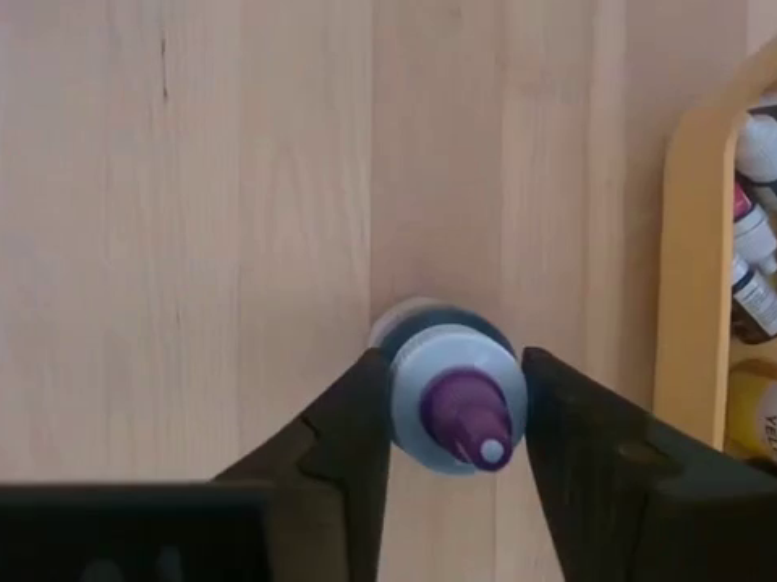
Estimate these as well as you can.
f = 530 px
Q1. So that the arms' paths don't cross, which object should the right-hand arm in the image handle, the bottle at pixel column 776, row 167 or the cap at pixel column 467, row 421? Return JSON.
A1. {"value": "the bottle"}

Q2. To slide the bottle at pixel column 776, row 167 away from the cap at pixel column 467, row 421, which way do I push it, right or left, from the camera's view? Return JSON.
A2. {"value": "right"}

